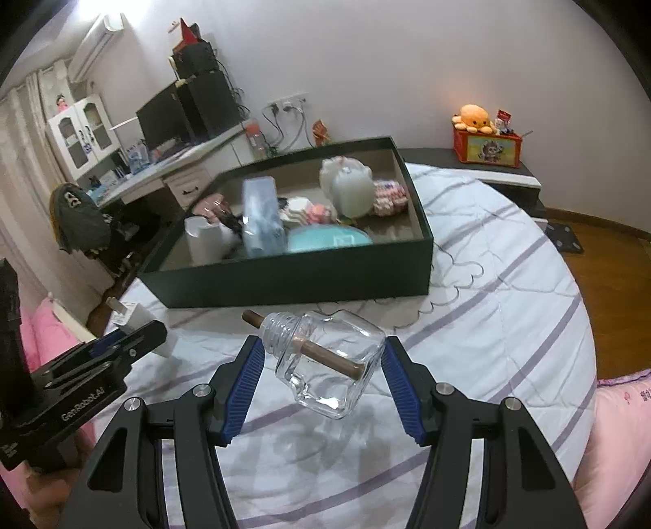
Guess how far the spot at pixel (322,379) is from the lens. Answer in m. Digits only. 0.106
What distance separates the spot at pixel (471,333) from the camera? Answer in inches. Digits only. 5.9
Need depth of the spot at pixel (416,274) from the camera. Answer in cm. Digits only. 16.8
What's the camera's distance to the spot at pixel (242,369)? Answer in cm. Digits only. 8.5
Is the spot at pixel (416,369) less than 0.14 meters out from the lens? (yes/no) yes
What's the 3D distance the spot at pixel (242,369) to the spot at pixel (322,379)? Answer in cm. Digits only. 3.8
